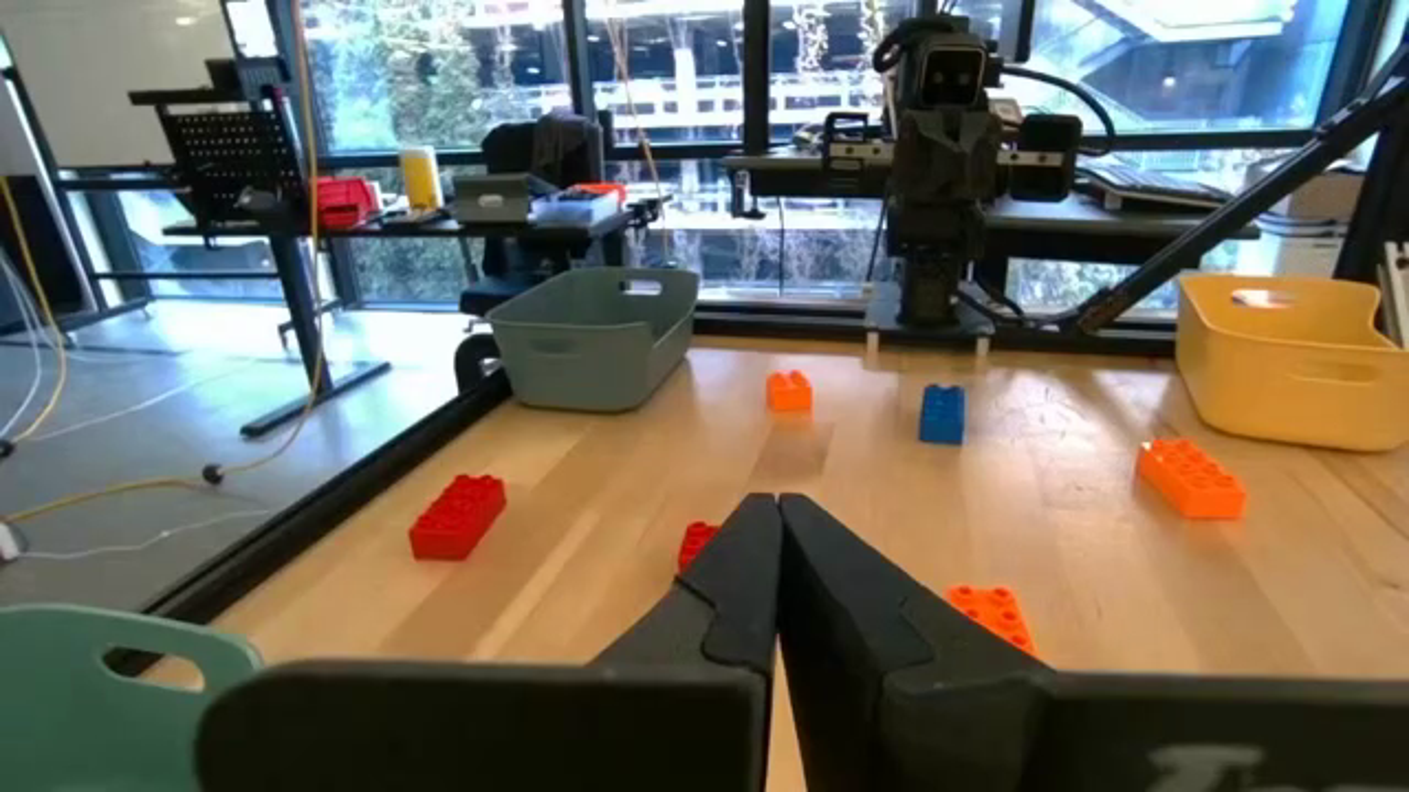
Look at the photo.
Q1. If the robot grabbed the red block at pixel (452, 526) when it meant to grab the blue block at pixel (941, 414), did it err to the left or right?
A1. Left

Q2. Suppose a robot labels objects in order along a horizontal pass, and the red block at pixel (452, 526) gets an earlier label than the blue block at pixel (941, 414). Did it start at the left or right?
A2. Left

